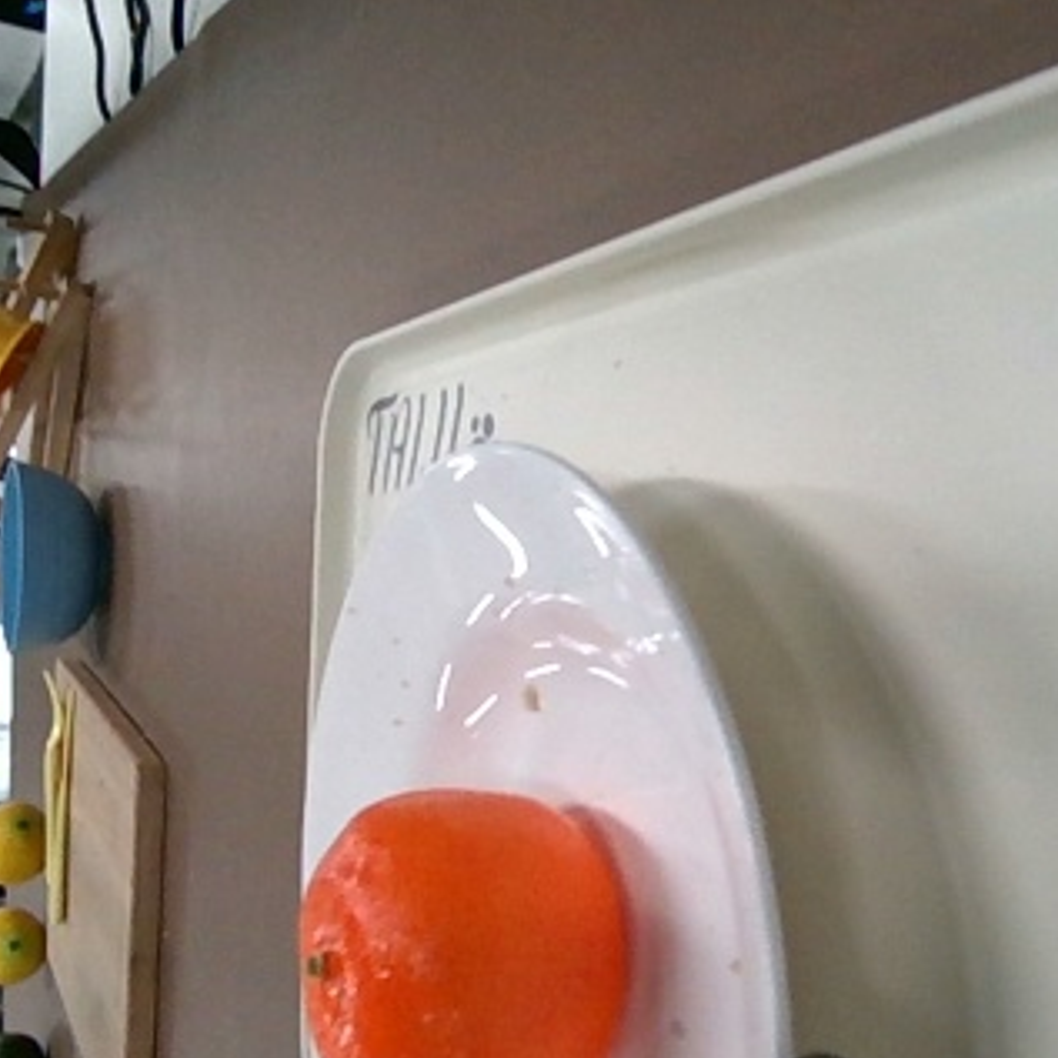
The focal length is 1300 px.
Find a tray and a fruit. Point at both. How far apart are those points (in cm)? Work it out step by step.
Tray: pixel (1052, 438), depth ~ 18.8 cm
Fruit: pixel (458, 909), depth ~ 24.8 cm
Offset in the image plane ~ 12.5 cm
Depth offset = 24.8 - 18.8 = 6.0 cm
Total distance = sqrt(offset in the image plane**2 + depth offset**2) = sqrt(12.5**2 + 6.0**2) = 13.9 cm
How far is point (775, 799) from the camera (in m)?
0.243
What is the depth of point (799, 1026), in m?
0.236
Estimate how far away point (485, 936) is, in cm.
24.8
